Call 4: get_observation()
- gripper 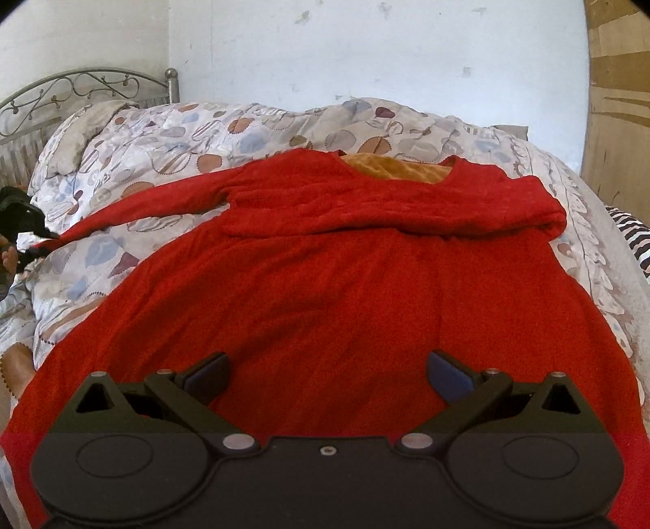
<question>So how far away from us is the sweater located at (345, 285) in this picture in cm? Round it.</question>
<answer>18</answer>
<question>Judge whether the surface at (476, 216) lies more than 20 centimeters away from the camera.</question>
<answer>Yes</answer>
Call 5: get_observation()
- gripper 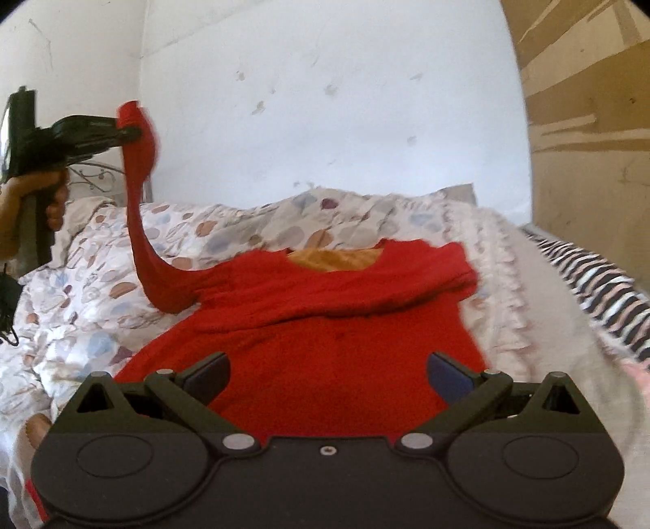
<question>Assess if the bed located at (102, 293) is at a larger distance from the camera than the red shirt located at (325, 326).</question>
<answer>Yes</answer>
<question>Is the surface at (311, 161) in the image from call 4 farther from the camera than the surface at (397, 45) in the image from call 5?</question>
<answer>No</answer>
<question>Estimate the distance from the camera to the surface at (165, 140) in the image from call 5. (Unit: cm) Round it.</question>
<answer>159</answer>
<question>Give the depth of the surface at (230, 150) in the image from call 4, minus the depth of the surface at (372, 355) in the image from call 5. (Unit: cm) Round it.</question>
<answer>27</answer>
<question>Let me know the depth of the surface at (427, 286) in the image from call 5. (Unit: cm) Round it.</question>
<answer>35</answer>
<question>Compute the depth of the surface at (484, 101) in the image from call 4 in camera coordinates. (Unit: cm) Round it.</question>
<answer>101</answer>
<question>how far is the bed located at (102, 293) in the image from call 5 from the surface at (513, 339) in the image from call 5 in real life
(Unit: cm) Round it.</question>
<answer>70</answer>
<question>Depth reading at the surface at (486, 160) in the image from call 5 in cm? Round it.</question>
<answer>120</answer>
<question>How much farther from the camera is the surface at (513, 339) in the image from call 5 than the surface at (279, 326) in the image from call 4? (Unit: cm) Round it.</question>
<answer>9</answer>
